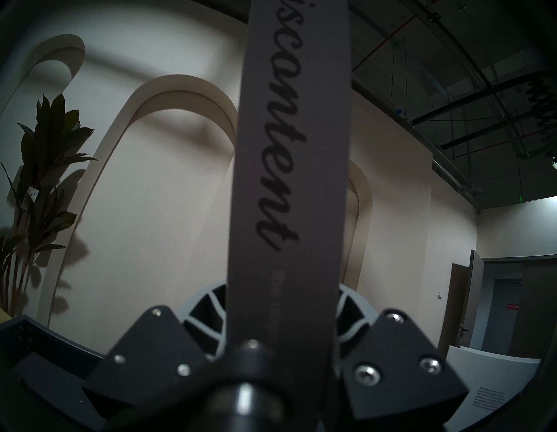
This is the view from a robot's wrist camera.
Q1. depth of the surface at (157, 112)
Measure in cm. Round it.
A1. 147 cm

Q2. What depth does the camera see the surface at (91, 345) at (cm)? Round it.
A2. 111 cm

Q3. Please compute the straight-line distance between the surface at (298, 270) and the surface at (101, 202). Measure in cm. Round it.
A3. 167 cm

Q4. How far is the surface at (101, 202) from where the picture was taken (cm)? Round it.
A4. 127 cm

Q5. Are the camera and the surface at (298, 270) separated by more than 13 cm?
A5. Nope

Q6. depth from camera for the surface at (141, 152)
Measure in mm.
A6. 1398 mm

